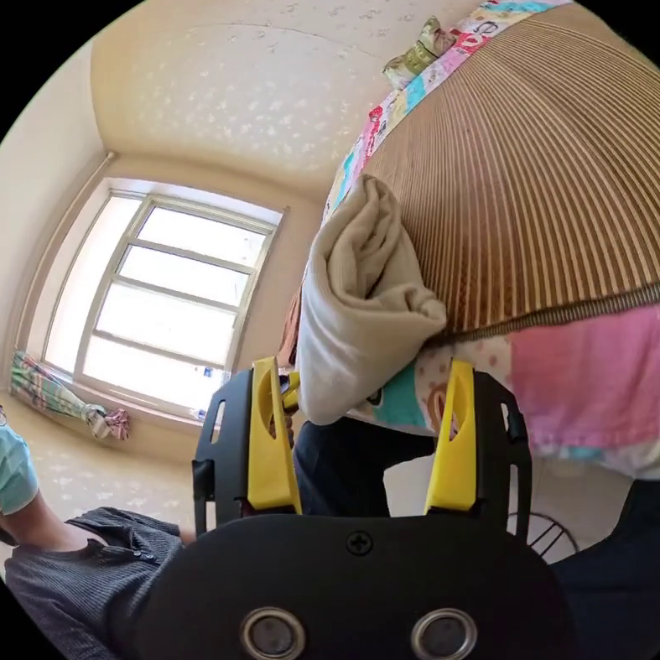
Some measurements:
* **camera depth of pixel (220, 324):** 1.8 m.
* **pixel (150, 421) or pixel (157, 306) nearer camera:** Pixel (150, 421).
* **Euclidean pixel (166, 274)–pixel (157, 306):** 0.3 m.
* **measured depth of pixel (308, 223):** 1.9 m.
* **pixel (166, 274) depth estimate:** 1.7 m.
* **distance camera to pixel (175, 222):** 1.8 m.
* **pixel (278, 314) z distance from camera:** 1.7 m.
